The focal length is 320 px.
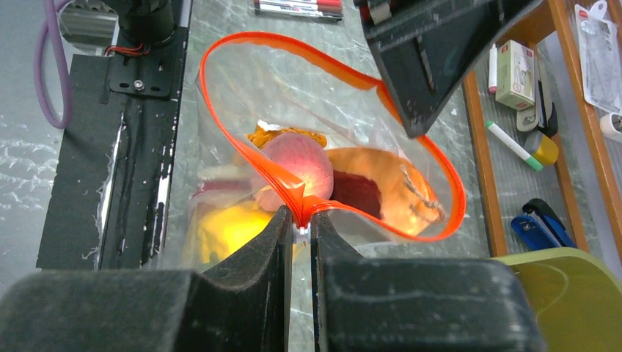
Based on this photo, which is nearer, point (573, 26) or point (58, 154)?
point (58, 154)

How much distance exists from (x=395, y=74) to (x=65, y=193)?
0.37 meters

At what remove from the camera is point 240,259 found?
0.276 ft

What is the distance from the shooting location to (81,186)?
349 millimetres

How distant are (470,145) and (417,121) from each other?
0.38 metres

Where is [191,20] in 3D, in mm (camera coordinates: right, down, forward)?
(-179, -219, 451)

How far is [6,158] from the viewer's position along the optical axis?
338 millimetres

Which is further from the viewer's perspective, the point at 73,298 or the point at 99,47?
the point at 99,47

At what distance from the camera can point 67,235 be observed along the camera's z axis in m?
0.33

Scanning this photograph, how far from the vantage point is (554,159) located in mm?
532

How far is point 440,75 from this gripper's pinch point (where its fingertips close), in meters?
0.11

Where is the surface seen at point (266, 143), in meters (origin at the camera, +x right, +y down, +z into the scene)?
(-0.043, -0.027, 0.271)

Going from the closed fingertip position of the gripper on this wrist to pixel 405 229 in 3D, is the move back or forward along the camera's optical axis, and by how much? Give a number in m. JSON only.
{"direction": "forward", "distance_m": 0.055}

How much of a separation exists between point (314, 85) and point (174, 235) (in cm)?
28.4

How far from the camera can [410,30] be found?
152mm

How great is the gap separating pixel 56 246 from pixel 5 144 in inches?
5.03

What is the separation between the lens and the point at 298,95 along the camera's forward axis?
46.6 centimetres

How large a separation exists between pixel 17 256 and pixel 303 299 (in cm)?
41.0

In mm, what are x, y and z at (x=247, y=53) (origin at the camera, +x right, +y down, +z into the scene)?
(-101, -175, 462)

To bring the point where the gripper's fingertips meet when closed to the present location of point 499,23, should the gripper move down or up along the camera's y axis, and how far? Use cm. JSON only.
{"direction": "up", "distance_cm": 9.3}

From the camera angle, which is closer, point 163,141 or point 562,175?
point 163,141

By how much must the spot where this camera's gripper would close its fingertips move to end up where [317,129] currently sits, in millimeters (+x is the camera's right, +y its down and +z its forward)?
(7, -84, 310)

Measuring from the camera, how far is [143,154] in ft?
1.25

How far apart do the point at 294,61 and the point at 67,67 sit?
29.0cm

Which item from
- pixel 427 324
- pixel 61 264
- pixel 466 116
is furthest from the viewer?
pixel 466 116

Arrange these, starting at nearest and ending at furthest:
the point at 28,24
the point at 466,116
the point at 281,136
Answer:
the point at 281,136, the point at 28,24, the point at 466,116

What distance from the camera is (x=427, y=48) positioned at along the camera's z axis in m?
0.17
